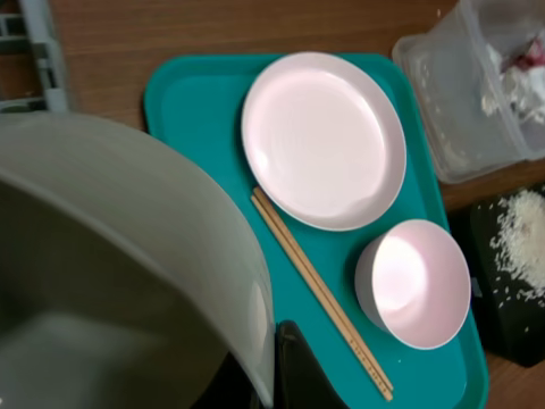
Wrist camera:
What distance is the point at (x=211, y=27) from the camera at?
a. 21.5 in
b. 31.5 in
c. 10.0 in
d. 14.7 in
d

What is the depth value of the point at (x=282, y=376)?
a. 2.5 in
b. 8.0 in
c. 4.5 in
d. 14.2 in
a

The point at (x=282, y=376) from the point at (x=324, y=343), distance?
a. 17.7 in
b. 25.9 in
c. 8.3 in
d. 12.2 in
d

